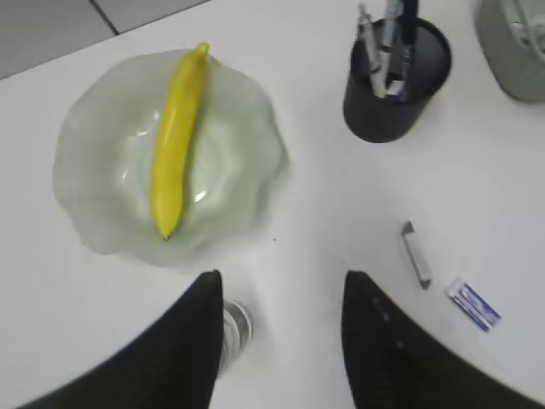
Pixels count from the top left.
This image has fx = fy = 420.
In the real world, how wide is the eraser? Somewhere near 21mm.
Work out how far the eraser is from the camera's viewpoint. Looks like 389mm.
